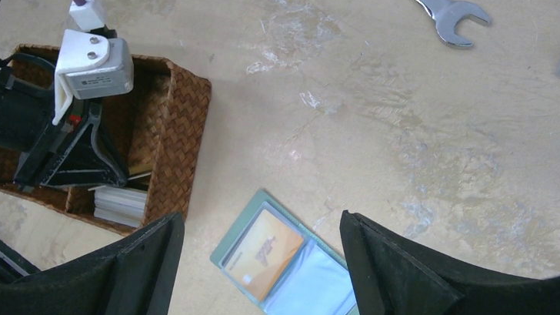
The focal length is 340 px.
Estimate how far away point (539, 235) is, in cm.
28.7
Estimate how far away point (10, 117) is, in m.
0.253
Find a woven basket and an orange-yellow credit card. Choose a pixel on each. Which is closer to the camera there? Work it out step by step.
Woven basket: pixel (153, 116), depth ~ 44.0 cm
Orange-yellow credit card: pixel (266, 249), depth ~ 36.0 cm
Compare the depths: 36.0 < 44.0
Closer to the camera: orange-yellow credit card
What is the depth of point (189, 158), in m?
0.393
